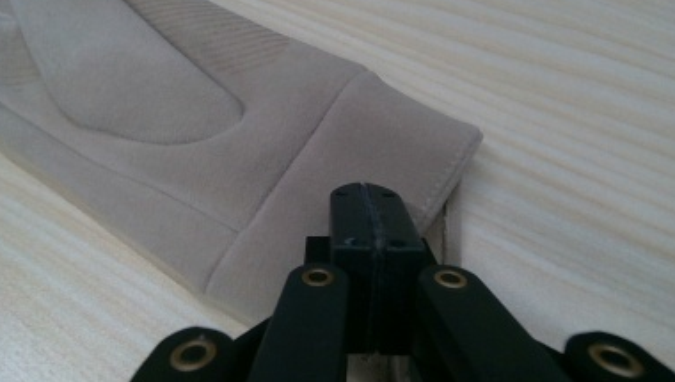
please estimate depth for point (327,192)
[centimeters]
10.6 cm
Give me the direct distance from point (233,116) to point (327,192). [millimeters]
44 mm
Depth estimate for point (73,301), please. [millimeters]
109 mm
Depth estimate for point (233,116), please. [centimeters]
12.5 cm
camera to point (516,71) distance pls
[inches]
5.8 in
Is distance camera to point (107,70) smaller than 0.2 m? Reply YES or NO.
YES
